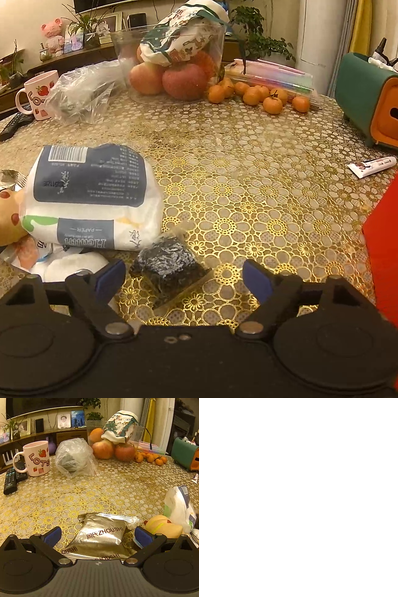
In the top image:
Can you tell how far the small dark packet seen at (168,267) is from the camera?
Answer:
149mm
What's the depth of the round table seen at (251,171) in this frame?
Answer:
258mm
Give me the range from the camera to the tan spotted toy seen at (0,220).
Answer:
133mm
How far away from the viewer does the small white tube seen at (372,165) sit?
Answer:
262mm
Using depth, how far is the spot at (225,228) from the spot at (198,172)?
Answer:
81mm
